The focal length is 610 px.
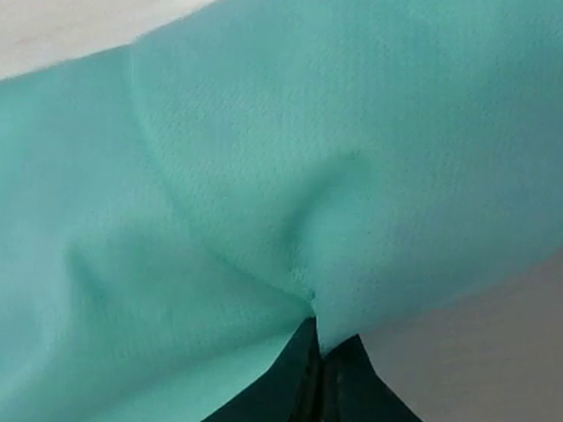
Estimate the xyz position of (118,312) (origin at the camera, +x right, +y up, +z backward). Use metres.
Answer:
(-0.043, -0.027, -0.166)

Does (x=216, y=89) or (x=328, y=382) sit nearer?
(x=328, y=382)

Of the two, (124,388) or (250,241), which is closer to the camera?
(250,241)

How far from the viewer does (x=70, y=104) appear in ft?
0.55

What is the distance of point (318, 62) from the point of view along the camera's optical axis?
137 millimetres

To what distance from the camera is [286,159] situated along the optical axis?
5.55 inches

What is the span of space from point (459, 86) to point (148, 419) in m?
0.13

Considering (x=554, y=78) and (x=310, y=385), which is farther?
(x=554, y=78)

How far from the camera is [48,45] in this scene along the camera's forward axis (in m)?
0.17

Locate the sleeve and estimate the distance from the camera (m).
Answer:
(480,120), 0.130 m

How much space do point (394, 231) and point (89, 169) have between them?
0.08m

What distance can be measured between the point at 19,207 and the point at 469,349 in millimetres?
126

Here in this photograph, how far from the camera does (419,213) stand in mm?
138

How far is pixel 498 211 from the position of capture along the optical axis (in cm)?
13.6

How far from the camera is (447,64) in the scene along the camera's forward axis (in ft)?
0.42

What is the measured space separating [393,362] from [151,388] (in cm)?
6.9

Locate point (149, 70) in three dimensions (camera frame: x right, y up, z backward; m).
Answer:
(-0.031, 0.033, -0.155)

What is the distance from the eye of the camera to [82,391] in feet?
0.58
